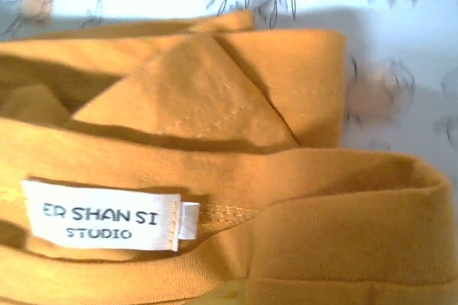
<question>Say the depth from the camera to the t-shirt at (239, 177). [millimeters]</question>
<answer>around 84 mm</answer>
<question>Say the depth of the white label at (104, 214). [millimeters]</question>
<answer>around 81 mm</answer>
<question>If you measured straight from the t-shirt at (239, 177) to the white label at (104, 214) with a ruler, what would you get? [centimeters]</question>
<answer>around 3.7 cm</answer>
